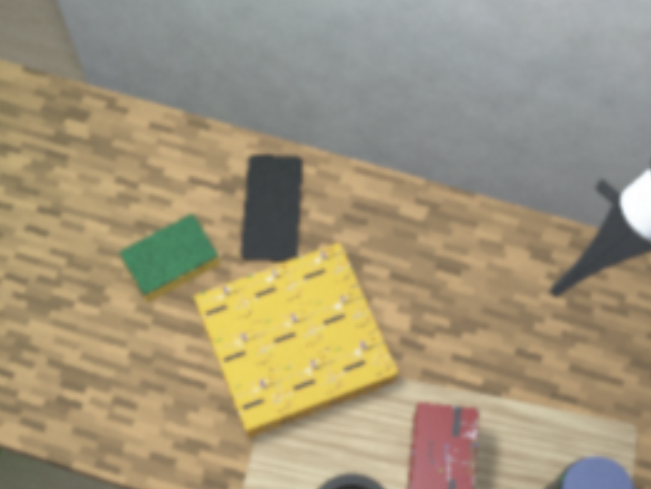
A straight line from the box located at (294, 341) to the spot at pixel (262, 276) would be 0.09 meters long.
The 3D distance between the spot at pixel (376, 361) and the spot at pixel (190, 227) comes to 0.30 meters.
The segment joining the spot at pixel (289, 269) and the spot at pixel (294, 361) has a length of 0.12 meters.
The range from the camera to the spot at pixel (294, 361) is 1.18 meters.
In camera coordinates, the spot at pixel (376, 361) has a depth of 1.18 meters.
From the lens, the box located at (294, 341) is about 1.19 meters away.
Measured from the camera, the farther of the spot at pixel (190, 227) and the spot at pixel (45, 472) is the spot at pixel (45, 472).
